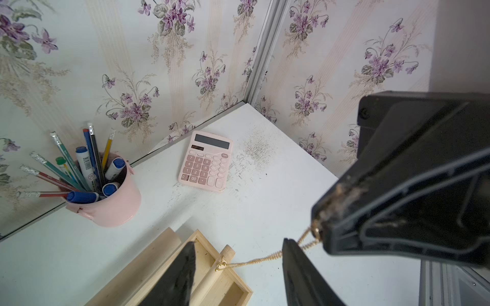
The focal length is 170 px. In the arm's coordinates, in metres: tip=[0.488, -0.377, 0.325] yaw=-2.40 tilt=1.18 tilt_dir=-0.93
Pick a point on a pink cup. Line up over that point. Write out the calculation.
Pink cup: at (111, 212)
Going straight down, the gripper lands at: (209, 279)
Error right in the image ≈ -0.173 m
Error up in the image ≈ 0.092 m
Image right, in the arm's axes = (cos(yaw), sin(yaw)) = (cos(-2.40), sin(-2.40)) = (-0.737, -0.675)
Image up, in the arm's axes = (-sin(yaw), cos(yaw)) = (0.675, -0.737)
Move = error right * image right + error up * image up = -0.173 * (-0.737, -0.675) + 0.092 * (0.675, -0.737) = (0.190, 0.049) m
Target = tip + move = (0.488, -0.377) + (0.190, 0.049) = (0.678, -0.328) m
Distance to move = sqrt(0.190^2 + 0.049^2) = 0.196 m
Lined up already (within 0.02 m)? 0.196 >= 0.02, so no
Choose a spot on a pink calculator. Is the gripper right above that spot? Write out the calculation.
Pink calculator: at (205, 168)
Going straight down, the gripper lands at: (209, 279)
Error right in the image ≈ -0.028 m
Error up in the image ≈ 0.233 m
Image right, in the arm's axes = (cos(yaw), sin(yaw)) = (cos(-2.40), sin(-2.40)) = (-0.737, -0.675)
Image up, in the arm's axes = (-sin(yaw), cos(yaw)) = (0.675, -0.737)
Move = error right * image right + error up * image up = -0.028 * (-0.737, -0.675) + 0.233 * (0.675, -0.737) = (0.178, -0.153) m
Target = tip + move = (0.488, -0.377) + (0.178, -0.153) = (0.666, -0.530) m
Distance to move = sqrt(0.178^2 + (-0.153)^2) = 0.235 m
Lined up (within 0.02 m)? 0.235 >= 0.02, so no
